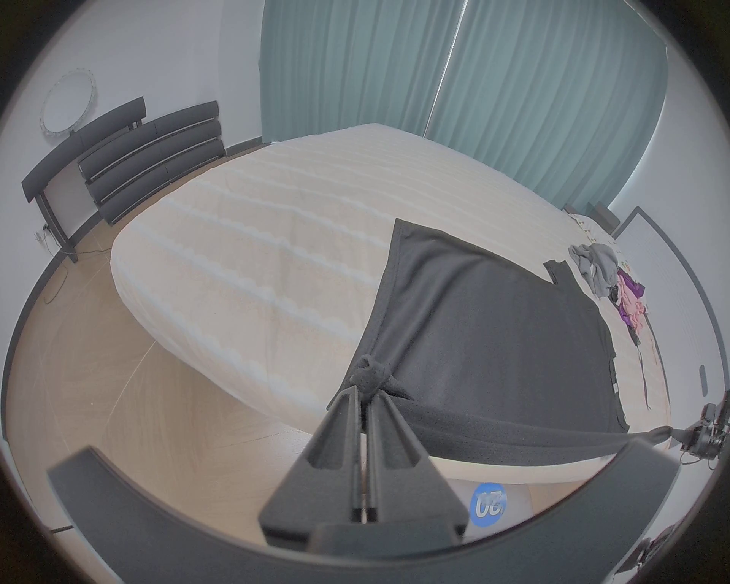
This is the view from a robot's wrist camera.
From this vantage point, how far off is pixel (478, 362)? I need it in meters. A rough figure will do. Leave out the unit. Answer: 0.20
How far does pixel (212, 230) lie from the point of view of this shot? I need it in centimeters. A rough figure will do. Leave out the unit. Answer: 25
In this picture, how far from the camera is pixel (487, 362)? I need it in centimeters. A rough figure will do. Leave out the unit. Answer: 20
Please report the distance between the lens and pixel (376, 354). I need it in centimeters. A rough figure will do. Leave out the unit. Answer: 19
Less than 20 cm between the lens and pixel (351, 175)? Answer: No
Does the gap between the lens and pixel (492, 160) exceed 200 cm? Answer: No
